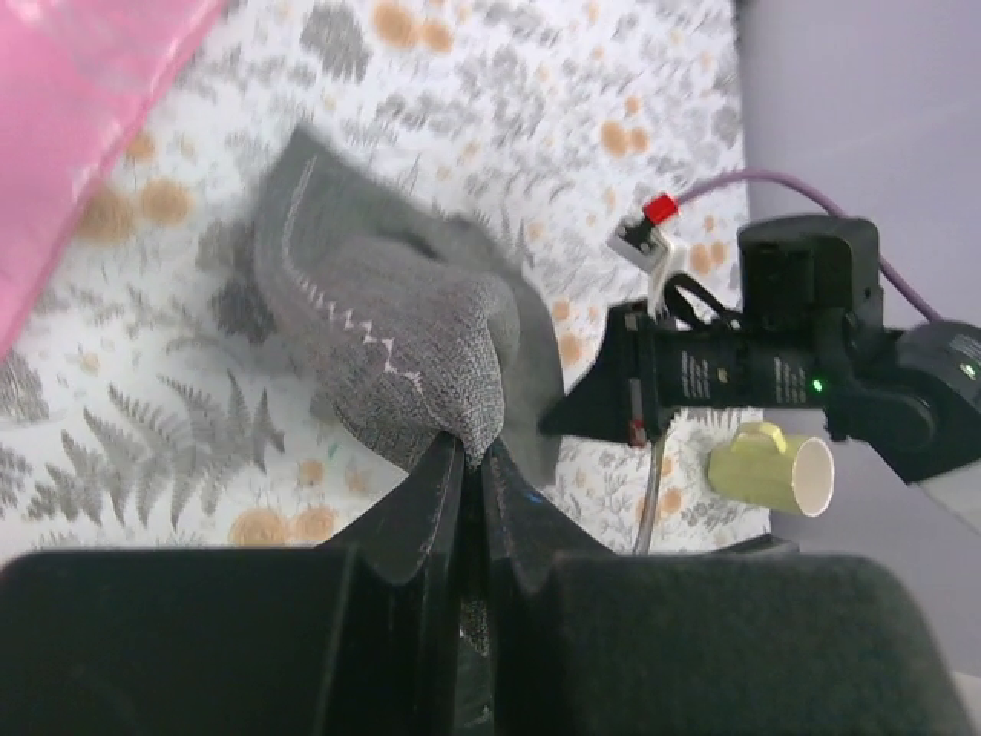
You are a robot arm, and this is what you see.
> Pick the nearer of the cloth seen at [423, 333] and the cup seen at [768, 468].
the cloth
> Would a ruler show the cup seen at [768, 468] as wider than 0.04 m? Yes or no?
yes
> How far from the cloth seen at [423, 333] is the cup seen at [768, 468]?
58.4 cm
